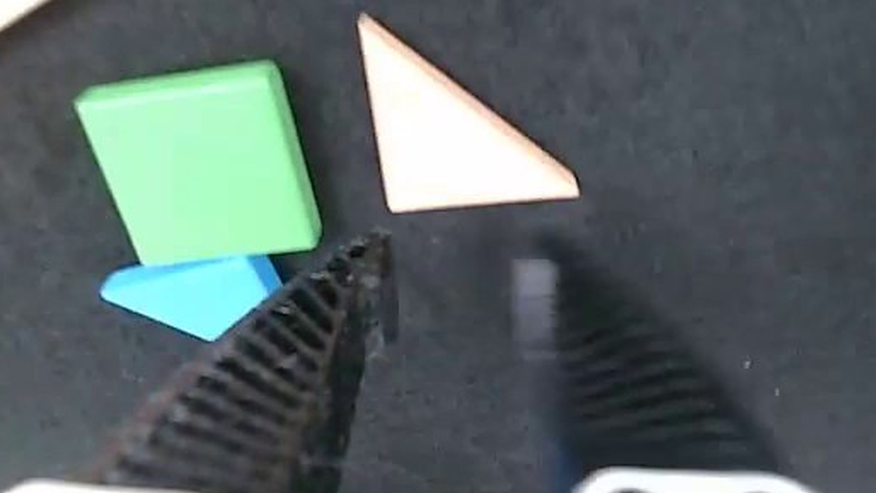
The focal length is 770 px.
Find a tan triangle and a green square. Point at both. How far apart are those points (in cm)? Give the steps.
Tan triangle: at (449, 154), depth ~ 14.6 cm
Green square: at (198, 154), depth ~ 13.9 cm
Gap across the image ~ 4.5 cm
Depth gap = 14.6 - 13.9 = 0.7 cm
Straight-line distance = sqrt(gap across the image**2 + depth gap**2) = sqrt(4.5**2 + 0.7**2) = 4.6 cm
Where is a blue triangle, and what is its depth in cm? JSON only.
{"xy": [201, 295], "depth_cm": 15.4}
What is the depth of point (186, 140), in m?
0.138
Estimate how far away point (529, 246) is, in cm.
15.6
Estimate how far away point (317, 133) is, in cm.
14.6
